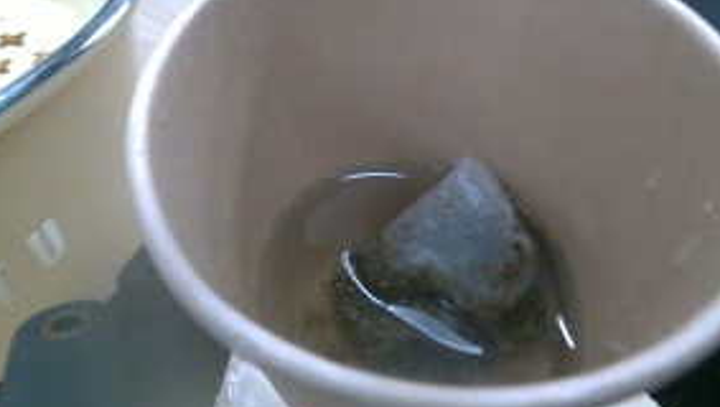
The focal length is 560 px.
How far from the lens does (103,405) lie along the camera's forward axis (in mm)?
55

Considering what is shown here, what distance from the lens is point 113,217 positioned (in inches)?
4.80

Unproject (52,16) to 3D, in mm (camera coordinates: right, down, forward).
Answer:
(-80, -49, 142)

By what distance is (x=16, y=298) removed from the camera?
10.8cm

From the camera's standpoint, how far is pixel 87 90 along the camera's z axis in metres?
0.10

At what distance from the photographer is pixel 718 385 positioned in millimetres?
70

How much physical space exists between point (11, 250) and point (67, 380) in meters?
0.05

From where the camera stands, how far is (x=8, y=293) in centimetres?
10.5

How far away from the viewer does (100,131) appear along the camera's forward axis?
111 millimetres

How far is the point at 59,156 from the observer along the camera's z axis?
0.10 meters

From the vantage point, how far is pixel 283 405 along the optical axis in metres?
0.19

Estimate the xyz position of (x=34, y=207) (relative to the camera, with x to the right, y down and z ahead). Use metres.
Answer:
(-0.059, 0.001, 0.100)

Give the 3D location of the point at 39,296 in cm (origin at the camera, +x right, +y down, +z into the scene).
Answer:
(-6.5, 1.9, 11.4)
